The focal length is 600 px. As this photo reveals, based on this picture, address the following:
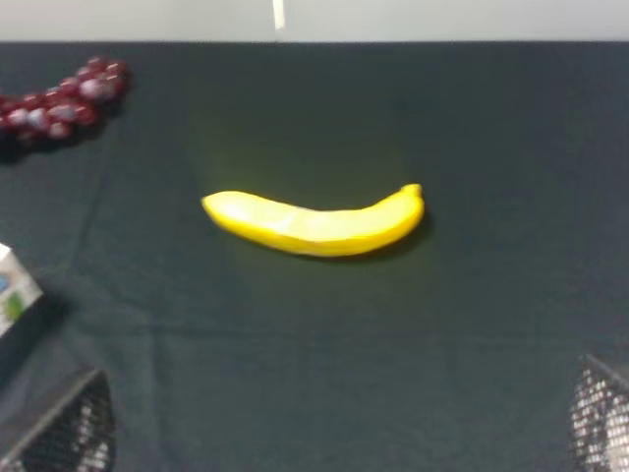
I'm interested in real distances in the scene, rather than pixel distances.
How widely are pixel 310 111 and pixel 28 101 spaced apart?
0.27 metres

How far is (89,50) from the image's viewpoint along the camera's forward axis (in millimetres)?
664

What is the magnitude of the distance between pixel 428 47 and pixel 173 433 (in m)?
0.48

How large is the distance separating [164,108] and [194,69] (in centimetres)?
6.4

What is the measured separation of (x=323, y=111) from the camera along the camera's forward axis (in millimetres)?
611

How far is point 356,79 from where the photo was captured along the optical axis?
25.10 inches

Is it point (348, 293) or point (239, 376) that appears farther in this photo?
point (348, 293)

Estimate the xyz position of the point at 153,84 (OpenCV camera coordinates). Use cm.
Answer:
(-17.0, -16.0, 63.1)

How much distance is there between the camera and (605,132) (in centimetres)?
59.3

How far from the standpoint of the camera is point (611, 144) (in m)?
0.58

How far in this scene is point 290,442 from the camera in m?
0.42

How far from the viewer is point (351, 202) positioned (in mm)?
544

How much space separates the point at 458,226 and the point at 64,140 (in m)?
0.38

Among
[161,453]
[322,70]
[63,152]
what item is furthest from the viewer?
[322,70]

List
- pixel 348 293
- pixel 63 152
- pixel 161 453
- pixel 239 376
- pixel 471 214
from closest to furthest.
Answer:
1. pixel 161 453
2. pixel 239 376
3. pixel 348 293
4. pixel 471 214
5. pixel 63 152

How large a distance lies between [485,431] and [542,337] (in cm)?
9.1

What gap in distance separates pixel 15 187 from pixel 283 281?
0.872 feet

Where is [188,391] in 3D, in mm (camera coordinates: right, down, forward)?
(-94, 114, 443)

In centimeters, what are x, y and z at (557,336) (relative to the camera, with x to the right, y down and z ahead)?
(18.8, 7.8, 46.9)

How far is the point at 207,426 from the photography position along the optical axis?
42.8 centimetres

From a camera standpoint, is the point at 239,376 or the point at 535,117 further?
the point at 535,117

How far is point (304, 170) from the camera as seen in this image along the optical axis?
56.5cm

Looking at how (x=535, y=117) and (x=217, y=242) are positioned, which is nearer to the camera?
(x=217, y=242)
